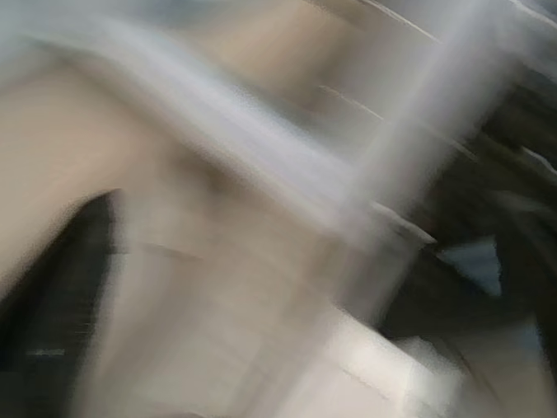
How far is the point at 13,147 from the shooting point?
1.685 ft

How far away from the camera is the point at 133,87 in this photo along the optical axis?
637 millimetres

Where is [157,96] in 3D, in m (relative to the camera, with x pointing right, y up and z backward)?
(-0.145, 0.135, -0.641)

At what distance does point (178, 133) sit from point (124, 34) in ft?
0.39

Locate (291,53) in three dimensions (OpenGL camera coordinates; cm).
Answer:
(1.8, 23.7, -82.6)

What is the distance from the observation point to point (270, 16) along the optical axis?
885 millimetres

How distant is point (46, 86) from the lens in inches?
23.07

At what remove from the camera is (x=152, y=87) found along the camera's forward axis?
63.7cm

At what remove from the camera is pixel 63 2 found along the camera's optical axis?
555 millimetres

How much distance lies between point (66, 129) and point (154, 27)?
6.33 inches

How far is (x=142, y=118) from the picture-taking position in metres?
0.61

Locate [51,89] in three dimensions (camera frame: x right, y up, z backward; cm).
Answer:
(-24.9, 13.1, -58.4)

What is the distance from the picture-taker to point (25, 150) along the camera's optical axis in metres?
0.52

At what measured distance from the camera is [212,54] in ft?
2.46
